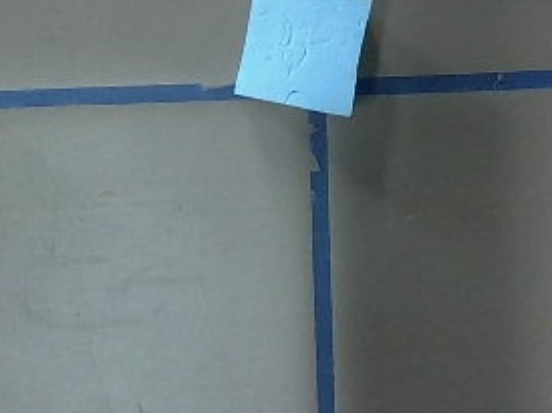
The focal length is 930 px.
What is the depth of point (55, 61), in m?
0.52
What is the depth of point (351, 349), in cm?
53.0
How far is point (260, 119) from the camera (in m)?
0.52
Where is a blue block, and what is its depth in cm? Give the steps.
Location: (303, 49)
Edges: (246, 35), (357, 56)
Size in the image = √((357 - 246)² + (56 - 35)²) = 113 px
Physical size ≈ 5.6 cm
Depth = focal length × physical size / size in the image = 930 × 5.6 / 113 = 46.1 cm
